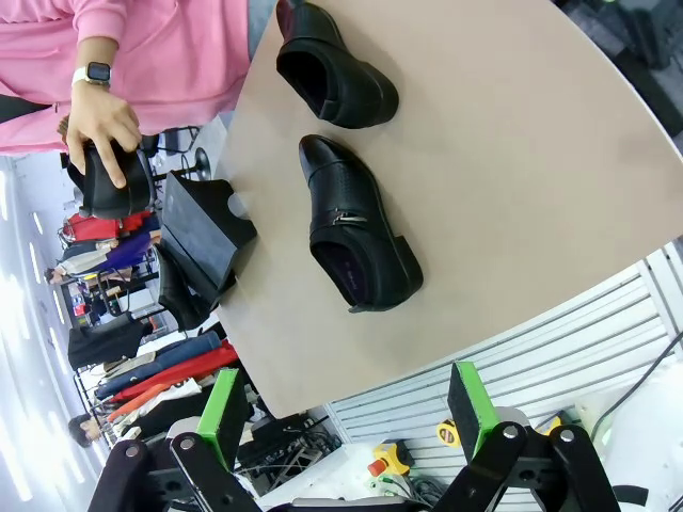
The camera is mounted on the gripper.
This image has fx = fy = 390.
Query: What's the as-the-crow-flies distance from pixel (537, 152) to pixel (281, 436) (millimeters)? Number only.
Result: 2984
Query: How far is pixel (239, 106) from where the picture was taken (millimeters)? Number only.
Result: 709
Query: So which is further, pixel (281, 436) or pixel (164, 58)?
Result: pixel (281, 436)
